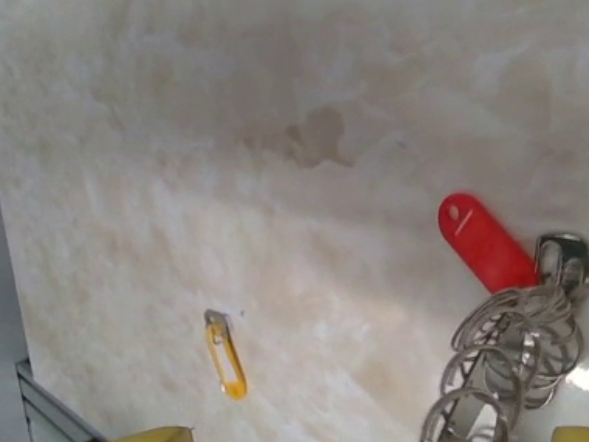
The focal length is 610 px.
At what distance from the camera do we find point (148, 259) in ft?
1.441

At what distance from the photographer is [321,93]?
0.272 metres

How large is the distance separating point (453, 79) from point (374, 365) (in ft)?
0.446

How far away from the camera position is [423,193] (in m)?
0.238

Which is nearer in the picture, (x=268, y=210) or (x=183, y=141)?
(x=268, y=210)

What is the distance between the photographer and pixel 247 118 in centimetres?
31.9

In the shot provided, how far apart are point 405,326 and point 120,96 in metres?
0.263

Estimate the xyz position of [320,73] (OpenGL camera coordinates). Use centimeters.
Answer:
(1.2, 6.5, -27.0)

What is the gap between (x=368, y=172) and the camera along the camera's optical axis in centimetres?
25.9

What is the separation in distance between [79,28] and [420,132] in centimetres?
30.9

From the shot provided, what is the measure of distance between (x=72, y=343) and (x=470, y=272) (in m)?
0.476

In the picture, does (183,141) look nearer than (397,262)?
No

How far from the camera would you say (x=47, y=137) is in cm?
54.2

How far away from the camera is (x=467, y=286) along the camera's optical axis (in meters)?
0.230

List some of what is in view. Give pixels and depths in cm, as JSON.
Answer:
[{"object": "red-tagged key", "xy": [485, 242], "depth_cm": 21.5}, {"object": "table", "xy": [338, 33], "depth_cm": 25.7}, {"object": "tan-orange-tagged key", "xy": [227, 355], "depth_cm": 37.5}]

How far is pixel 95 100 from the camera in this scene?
0.452 m

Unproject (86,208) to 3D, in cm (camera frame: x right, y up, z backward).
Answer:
(-16.4, 1.0, -50.6)

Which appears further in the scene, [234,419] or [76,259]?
[76,259]
